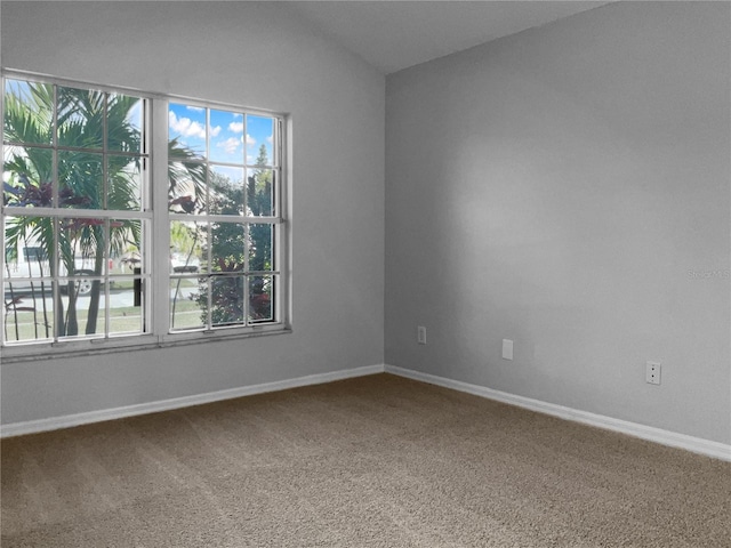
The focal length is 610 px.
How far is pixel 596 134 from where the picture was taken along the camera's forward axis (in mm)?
3588

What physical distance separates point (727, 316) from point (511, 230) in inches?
56.0

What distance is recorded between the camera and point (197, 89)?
3996 mm

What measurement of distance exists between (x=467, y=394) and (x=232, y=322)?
5.72 ft

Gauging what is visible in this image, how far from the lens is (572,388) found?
148 inches

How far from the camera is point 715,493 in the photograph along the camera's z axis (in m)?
2.63

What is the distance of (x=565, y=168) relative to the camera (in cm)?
376

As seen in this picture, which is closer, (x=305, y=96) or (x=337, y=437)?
(x=337, y=437)

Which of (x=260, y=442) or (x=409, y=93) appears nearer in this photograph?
(x=260, y=442)

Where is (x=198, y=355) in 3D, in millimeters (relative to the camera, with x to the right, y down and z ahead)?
(-1118, 546, 4094)

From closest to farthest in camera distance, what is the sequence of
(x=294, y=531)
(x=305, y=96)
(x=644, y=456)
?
(x=294, y=531) → (x=644, y=456) → (x=305, y=96)

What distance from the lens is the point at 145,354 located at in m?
3.87

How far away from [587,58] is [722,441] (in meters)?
2.24

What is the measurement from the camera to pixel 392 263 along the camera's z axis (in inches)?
197

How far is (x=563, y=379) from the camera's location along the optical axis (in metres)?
3.82

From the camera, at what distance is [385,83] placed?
4.99 m

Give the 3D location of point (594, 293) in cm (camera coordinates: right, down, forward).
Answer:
(136, 12, 363)

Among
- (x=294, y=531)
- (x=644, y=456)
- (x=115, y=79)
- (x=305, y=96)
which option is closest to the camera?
(x=294, y=531)

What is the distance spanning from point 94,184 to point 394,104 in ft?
7.78

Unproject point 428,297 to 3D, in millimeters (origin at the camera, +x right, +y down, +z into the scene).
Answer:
(487, 180, 4711)

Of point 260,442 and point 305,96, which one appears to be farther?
point 305,96

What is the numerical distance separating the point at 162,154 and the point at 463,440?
8.31ft

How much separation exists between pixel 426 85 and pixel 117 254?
253 centimetres
